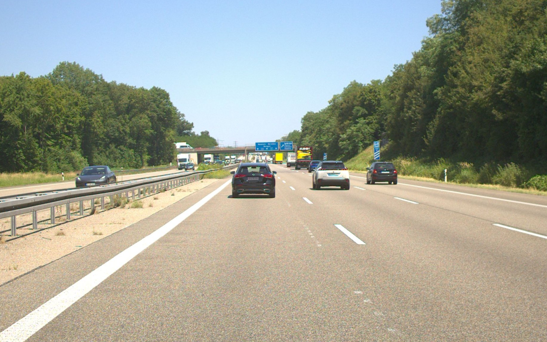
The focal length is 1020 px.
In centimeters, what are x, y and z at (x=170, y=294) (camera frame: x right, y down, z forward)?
(-120, 143, 1196)

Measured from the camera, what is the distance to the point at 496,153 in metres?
79.9

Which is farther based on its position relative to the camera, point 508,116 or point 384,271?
point 508,116

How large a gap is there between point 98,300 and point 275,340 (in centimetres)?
321

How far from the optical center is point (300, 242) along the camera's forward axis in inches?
783

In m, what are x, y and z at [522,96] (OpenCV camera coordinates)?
(16.68, -4.98, 68.71)

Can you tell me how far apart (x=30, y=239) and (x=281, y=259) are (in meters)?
6.54

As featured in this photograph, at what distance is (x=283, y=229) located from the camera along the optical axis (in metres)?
23.6

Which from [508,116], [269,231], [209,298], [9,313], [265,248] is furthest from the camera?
[508,116]

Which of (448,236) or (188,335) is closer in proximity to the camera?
(188,335)

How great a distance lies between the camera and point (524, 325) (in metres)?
9.79

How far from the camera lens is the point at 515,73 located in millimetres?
69598

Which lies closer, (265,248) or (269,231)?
(265,248)

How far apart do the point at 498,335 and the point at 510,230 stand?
14.4 meters

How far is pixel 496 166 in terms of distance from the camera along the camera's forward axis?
67.0 metres

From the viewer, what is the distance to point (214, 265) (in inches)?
605

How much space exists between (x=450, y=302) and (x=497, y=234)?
11037mm

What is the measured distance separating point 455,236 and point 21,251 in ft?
28.9

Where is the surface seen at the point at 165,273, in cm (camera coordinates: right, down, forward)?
(-151, 142, 1429)

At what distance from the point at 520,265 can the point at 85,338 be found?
8.37 meters

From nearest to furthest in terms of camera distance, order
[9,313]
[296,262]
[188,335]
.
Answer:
[188,335] → [9,313] → [296,262]

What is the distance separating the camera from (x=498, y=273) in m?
14.4

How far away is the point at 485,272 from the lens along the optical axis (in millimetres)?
14444
